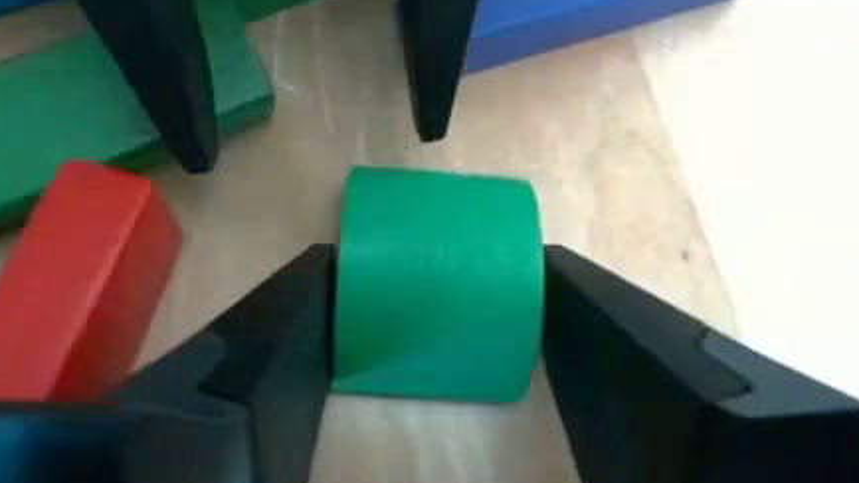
What's the distance to the small red block at 62,323 from the camera position? Give it in centimeters. Tell me briefly.
About 8.2 centimetres from the camera.
camera to the green block at 440,252 distance pls
Give it in centimeters. Tell me briefly.
9.2 centimetres, roughly.
Before the grasp: does the green block at 440,252 fit within a 6 centimetres grip aperture? Yes or no?
yes
